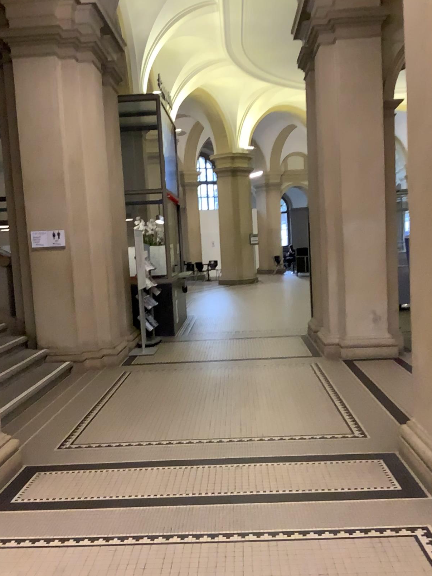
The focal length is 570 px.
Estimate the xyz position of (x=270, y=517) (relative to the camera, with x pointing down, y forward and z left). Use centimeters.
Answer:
(128, 319, -30)

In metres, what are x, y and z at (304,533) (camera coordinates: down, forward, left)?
(1.29, 2.99, -0.47)

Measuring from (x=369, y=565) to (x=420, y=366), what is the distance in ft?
4.53

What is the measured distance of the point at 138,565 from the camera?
276 centimetres

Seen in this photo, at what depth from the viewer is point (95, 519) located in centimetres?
325

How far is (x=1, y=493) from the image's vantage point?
3.65 metres

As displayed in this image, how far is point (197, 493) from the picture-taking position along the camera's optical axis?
3.54 metres

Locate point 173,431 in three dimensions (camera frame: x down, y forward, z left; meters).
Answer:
(1.16, 4.62, 0.35)

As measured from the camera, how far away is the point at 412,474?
363cm

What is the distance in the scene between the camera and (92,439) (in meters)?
4.52

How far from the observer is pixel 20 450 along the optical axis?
4.28 metres

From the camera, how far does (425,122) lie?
334 cm

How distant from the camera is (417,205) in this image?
11.4 ft
